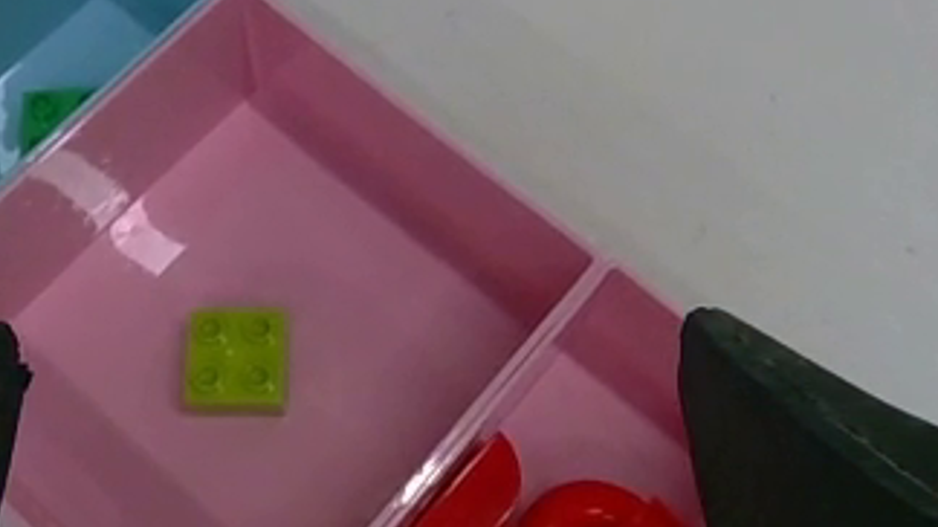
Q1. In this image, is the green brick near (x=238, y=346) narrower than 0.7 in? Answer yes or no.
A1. No

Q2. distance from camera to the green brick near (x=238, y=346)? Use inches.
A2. Along the camera's viewing axis, the green brick near (x=238, y=346) is 15 in out.

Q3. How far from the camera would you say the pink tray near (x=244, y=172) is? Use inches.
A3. In camera coordinates, the pink tray near (x=244, y=172) has a depth of 16 in.

